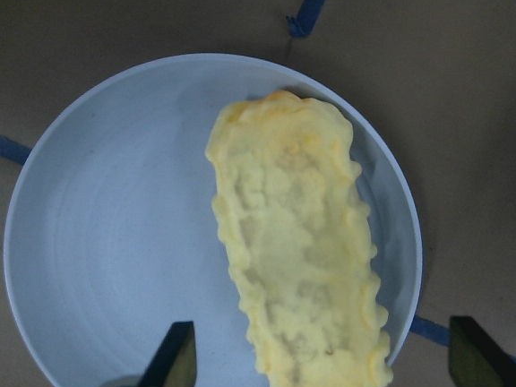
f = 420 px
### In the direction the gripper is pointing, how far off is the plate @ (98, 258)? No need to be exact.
Roughly 2 inches

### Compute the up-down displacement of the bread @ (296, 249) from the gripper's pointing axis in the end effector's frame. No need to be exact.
Up by 1 inch

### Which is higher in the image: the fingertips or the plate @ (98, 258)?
The plate @ (98, 258)

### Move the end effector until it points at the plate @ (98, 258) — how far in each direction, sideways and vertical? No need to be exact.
Left by 4 inches and up by 0 inches

